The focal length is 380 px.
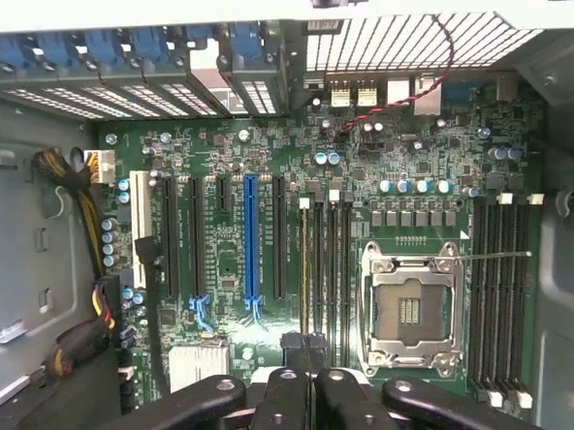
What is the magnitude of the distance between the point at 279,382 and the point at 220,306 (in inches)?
7.55

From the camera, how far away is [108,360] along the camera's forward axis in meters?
0.261

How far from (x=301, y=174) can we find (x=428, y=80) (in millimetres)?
103

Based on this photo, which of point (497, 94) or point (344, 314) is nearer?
point (497, 94)

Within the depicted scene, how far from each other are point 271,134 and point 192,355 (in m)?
0.175

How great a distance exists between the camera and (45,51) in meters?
0.159

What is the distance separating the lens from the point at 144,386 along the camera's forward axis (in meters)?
0.297

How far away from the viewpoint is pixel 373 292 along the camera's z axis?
27.9 centimetres

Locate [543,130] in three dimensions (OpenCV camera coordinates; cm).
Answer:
(18.1, -6.0, 27.1)

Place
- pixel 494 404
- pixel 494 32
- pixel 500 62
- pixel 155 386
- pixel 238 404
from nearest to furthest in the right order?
pixel 238 404 → pixel 494 32 → pixel 500 62 → pixel 494 404 → pixel 155 386

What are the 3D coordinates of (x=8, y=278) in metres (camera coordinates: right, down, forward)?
(-0.152, 0.035, 0.203)

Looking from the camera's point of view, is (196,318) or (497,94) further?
(196,318)

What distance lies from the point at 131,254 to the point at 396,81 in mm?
226

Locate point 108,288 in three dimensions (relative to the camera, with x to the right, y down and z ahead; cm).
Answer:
(-12.9, 5.3, 27.0)

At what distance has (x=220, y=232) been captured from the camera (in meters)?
0.285

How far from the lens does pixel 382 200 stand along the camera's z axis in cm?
27.8

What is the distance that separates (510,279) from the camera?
275 mm

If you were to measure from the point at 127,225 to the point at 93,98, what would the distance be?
107mm

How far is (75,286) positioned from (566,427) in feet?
1.135

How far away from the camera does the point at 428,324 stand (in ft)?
0.923

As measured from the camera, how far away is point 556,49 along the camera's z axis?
18.8cm

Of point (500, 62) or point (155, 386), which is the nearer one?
point (500, 62)

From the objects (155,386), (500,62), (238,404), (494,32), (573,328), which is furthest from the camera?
(155,386)
